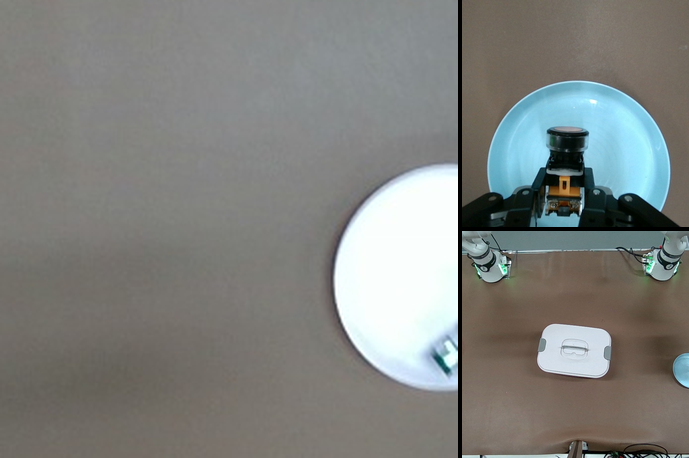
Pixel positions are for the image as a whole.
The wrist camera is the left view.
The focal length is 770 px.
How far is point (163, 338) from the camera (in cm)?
65.2
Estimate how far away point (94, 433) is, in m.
0.664
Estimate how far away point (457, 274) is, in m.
0.640
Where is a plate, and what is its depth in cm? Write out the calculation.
Position in the image: (445, 278)
Endpoints: (446, 165), (446, 391)
Size in pixels = 391 - 165 = 226 px
Real size ≈ 18.8 cm
Distance = focal length * real size / size in pixels = 770 * 18.8 / 226 = 64.1 cm
